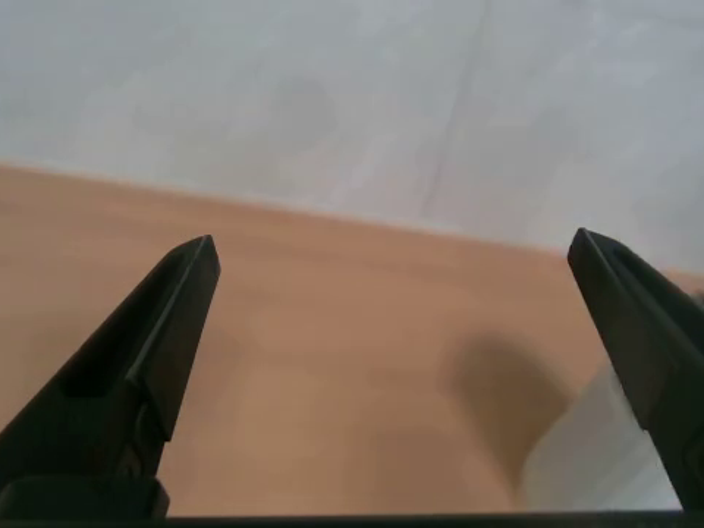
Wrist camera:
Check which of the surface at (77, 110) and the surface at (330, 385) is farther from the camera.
The surface at (77, 110)
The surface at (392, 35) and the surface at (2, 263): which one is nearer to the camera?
The surface at (2, 263)
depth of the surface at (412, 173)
About 84.7 cm
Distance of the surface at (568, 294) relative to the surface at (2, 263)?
About 85.1 cm
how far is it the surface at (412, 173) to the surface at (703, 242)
About 62.6 cm
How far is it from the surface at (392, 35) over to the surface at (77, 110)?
About 52.1 cm
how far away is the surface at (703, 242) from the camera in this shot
About 94.5 cm
